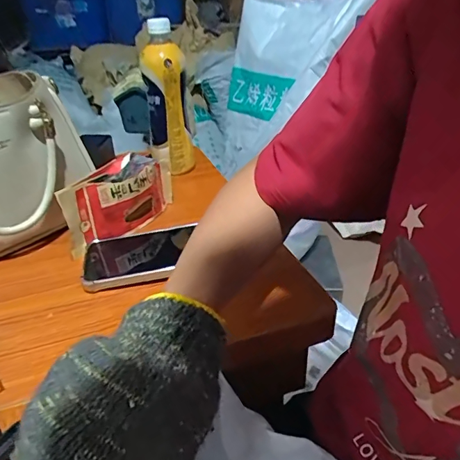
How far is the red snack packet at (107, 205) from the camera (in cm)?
51.3
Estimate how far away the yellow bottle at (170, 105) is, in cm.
63.9
